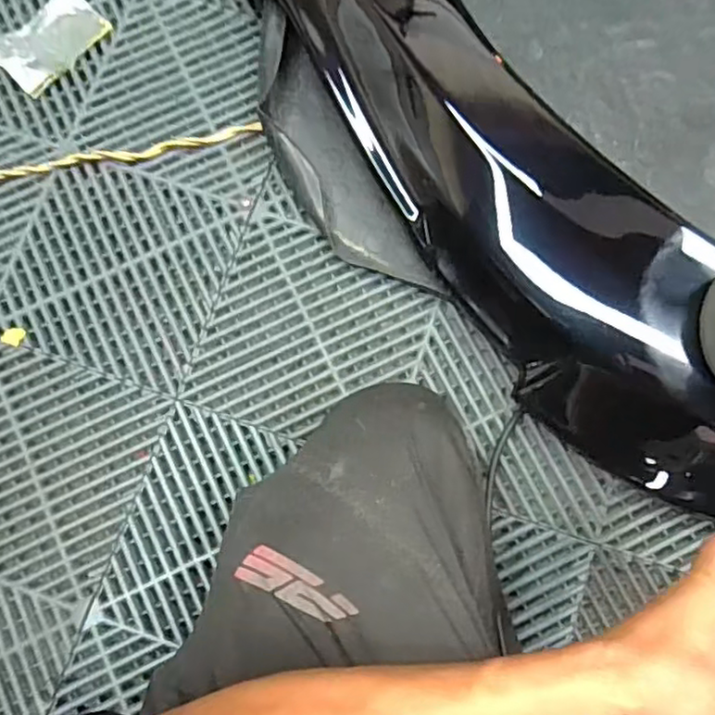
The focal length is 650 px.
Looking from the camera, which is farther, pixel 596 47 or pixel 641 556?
pixel 596 47

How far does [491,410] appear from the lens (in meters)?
0.598

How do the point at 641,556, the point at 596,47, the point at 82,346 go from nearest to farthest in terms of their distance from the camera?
the point at 641,556, the point at 82,346, the point at 596,47

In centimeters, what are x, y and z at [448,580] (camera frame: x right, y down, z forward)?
(6.0, 14.9, 42.1)

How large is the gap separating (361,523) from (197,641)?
139 millimetres

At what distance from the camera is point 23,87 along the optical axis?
67.6cm

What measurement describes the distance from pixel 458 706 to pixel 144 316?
1.472 feet

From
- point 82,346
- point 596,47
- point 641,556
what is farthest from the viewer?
point 596,47

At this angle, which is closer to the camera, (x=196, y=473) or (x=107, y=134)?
(x=196, y=473)

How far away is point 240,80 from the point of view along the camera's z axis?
691 millimetres

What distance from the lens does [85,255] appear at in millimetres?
642

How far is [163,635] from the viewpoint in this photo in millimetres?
543

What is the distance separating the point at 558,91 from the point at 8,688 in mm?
741

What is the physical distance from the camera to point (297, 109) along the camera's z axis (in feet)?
2.188

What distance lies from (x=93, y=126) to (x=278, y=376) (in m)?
0.322

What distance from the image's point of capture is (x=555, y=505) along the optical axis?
1.888 feet

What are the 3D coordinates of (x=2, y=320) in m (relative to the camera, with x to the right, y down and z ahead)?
(-0.335, -0.031, 0.623)

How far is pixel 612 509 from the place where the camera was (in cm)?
57.5

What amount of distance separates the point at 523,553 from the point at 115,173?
53.0 cm

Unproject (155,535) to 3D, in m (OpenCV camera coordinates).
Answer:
(-0.178, 0.160, 0.567)

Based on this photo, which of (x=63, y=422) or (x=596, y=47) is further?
(x=596, y=47)

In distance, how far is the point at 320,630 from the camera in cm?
41.8

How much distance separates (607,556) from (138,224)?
536 mm
